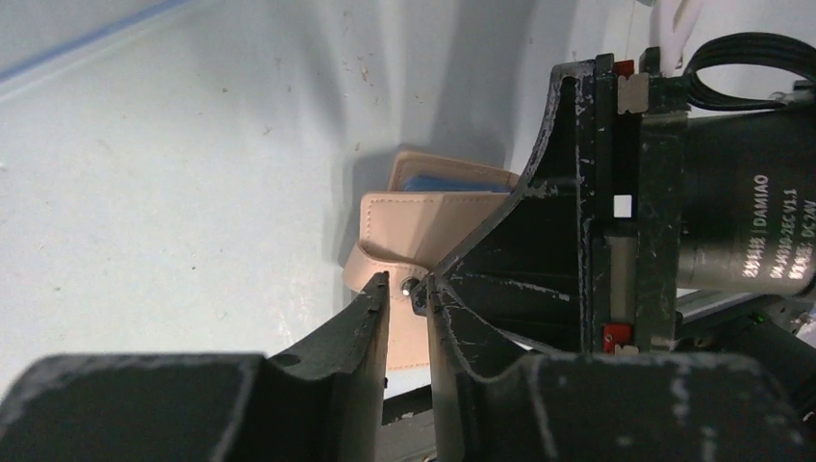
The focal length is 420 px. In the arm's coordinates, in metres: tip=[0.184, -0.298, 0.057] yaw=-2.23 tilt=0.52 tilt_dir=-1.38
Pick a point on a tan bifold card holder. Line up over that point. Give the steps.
Tan bifold card holder: pixel (415, 223)
Where the gripper would land: (374, 234)
Error right in the picture ≈ 0.019 m
Error up in the picture ≈ 0.003 m
Picture right, in the arm's axes = (cos(yaw), sin(yaw)) = (cos(-2.23), sin(-2.23)) = (-0.612, -0.790)
Picture up, in the arm's axes = (-sin(yaw), cos(yaw)) = (0.790, -0.612)
Move = error right × picture right + error up × picture up = 0.019 × (-0.612, -0.790) + 0.003 × (0.790, -0.612) = (-0.009, -0.017) m
New position = tip + move = (0.184, -0.298) + (-0.009, -0.017) = (0.175, -0.315) m
Distance to move = √((-0.009)² + (-0.017)²) = 0.019 m
Lined up to begin with (within 0.02 m)? 0.019 < 0.02, so yes
